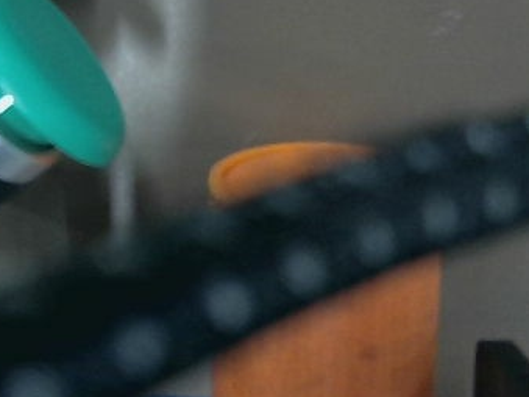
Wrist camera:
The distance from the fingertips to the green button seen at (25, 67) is 9.2 centimetres.
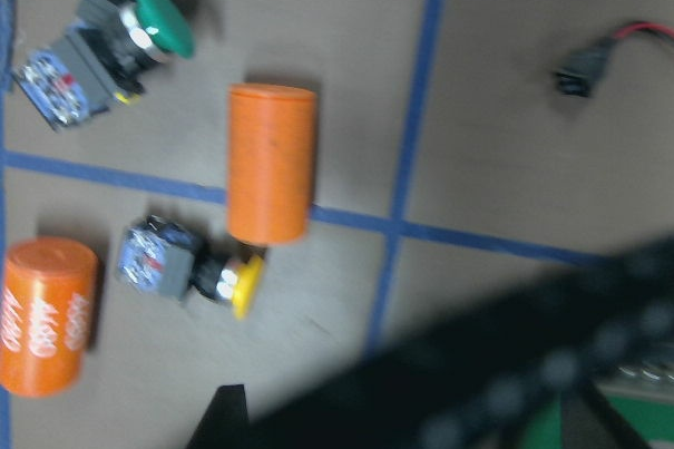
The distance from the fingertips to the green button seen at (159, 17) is 20.2 centimetres.
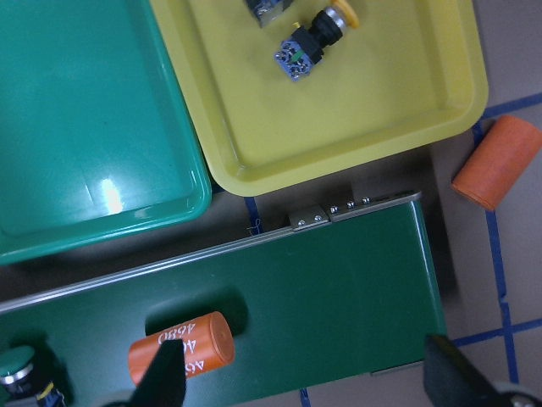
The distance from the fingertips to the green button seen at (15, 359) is 32.1 centimetres.
